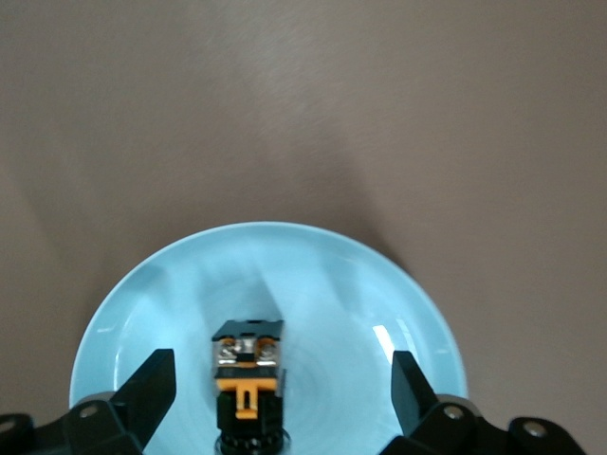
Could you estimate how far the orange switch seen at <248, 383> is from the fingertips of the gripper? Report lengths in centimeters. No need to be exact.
2 centimeters
